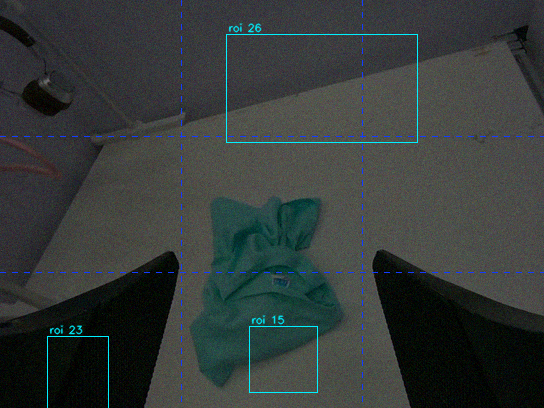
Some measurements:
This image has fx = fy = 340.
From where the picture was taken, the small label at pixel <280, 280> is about 46.7 cm away.
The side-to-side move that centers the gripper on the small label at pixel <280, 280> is 0.4 cm right.
